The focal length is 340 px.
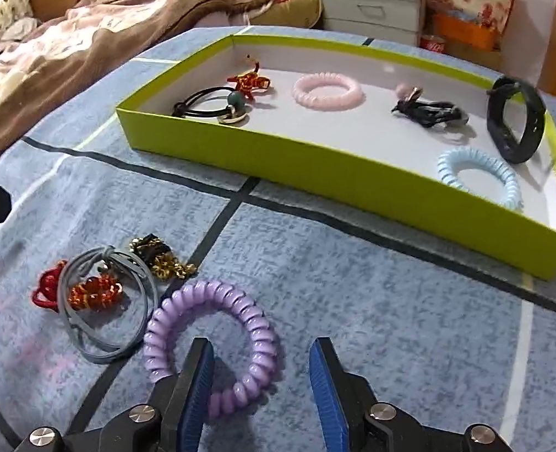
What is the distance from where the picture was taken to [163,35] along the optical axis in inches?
24.82

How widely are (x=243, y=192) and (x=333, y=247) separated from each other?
59mm

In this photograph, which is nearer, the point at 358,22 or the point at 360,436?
the point at 360,436

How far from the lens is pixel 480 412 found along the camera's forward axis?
3.89 inches

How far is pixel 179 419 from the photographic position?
6.9 centimetres

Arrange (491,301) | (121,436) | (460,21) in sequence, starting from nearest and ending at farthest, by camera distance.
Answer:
(121,436) < (491,301) < (460,21)

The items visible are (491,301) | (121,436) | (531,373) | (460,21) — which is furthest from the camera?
(460,21)

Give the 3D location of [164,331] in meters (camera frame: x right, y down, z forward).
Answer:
(-0.044, 0.041, 0.123)

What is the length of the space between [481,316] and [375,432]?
8.6 cm

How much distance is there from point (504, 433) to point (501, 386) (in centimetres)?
2.0

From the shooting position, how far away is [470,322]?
12.3cm

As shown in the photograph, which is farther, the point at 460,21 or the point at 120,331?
the point at 460,21

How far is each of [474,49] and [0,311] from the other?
1.657 meters

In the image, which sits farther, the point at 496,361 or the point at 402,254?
the point at 402,254

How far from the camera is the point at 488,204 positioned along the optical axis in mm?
124

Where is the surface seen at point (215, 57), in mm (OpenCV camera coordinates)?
(-53, -152, 274)

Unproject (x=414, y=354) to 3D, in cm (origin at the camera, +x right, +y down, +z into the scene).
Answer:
(5.4, 4.8, 11.7)

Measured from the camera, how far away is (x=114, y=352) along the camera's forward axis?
12.2 cm

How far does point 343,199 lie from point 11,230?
214 mm

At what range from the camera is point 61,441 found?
0.188ft

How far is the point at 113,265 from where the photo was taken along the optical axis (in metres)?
0.147

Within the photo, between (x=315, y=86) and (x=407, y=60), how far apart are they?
0.078 meters

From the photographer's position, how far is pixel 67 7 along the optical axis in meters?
1.599
